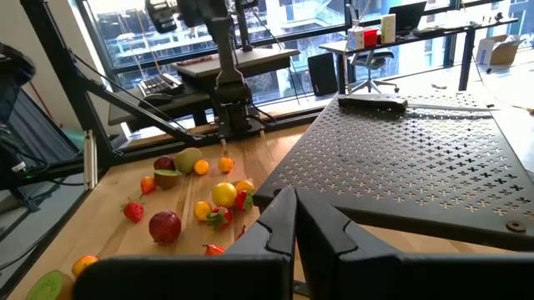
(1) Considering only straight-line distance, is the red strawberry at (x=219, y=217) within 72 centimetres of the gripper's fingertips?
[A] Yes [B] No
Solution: [A]
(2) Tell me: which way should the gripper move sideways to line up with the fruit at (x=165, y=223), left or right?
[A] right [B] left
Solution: [B]
